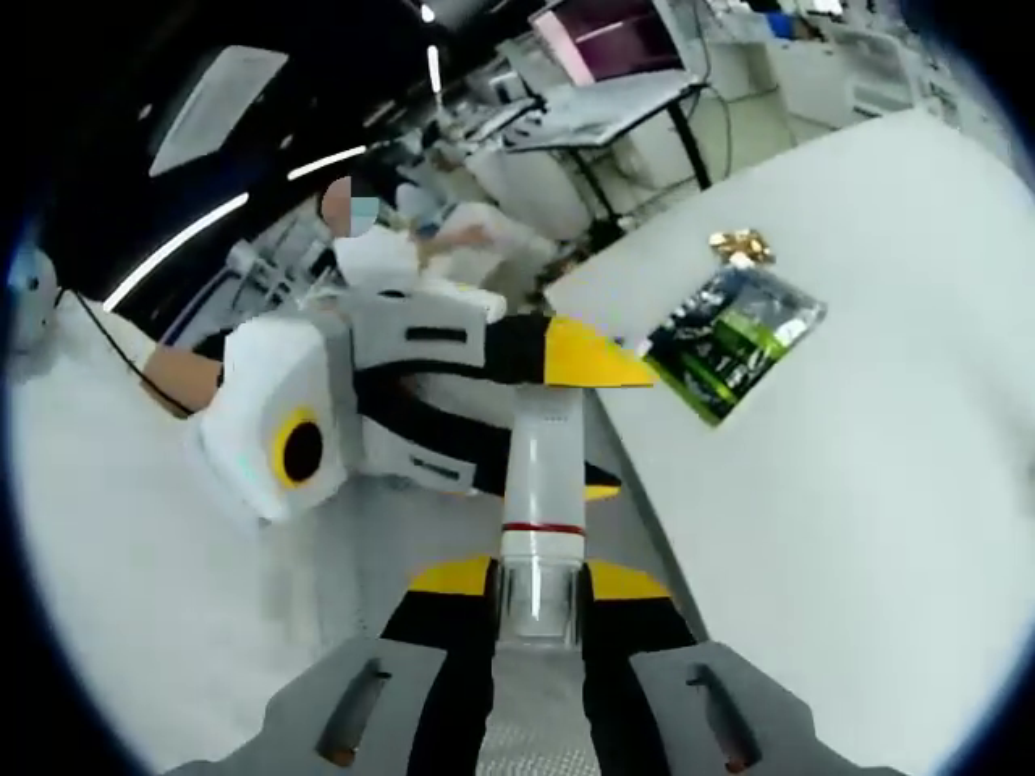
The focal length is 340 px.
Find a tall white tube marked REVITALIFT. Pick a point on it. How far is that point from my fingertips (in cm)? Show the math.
Where the fingertips would meet: pixel (566, 544), depth ≈ 12.8 cm
Tall white tube marked REVITALIFT: pixel (544, 505), depth ≈ 11.1 cm
Ahead = object depth - fingertip depth = 11.1 - 12.8 = -1.7 cm
Right of the fingertips ≈ -0.9 cm
Down from the fingertips ≈ -2.2 cm
Straight-line distance = √(ahead² + right² + down²) = √((-1.7)² + (-0.9)² + (-2.2)²) = 2.9 cm
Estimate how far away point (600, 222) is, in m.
1.513
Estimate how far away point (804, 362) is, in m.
0.207
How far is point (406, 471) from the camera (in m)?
0.154
